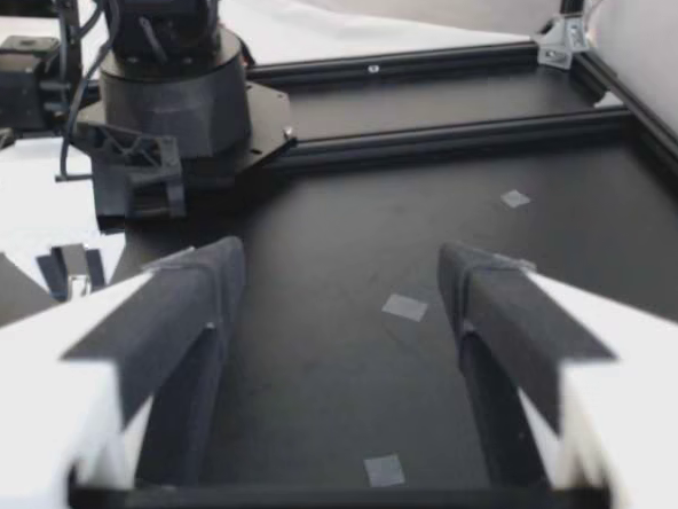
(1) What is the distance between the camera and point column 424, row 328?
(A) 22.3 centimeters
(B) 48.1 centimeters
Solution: B
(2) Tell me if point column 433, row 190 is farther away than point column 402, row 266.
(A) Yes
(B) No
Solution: A
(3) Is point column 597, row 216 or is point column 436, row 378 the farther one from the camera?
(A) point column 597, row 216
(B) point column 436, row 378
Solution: A
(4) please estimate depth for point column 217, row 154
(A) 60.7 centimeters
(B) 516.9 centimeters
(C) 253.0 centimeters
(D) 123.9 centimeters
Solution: A
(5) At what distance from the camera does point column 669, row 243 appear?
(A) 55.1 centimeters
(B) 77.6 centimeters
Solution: A
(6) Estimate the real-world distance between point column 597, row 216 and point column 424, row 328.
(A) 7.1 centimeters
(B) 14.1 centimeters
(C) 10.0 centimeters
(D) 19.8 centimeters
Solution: D
